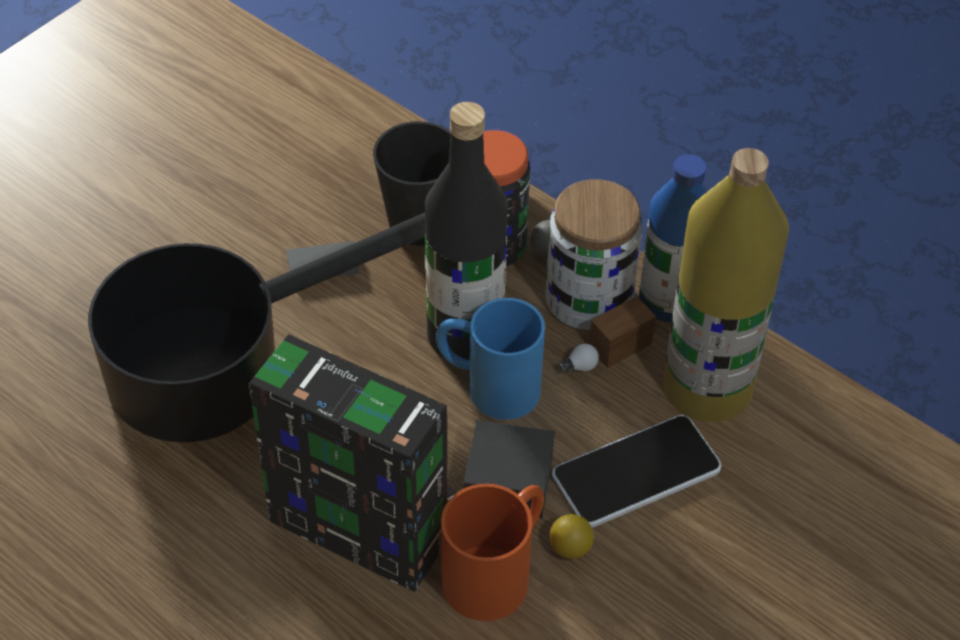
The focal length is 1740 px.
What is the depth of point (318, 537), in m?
1.565
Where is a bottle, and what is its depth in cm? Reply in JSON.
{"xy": [725, 293], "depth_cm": 152.4}
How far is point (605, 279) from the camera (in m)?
1.673
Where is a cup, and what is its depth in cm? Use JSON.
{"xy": [410, 162], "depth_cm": 180.5}
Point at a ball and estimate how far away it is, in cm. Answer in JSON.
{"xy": [571, 536], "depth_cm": 154.4}
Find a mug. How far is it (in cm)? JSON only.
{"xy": [499, 372], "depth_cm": 161.2}
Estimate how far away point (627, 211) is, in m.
1.659
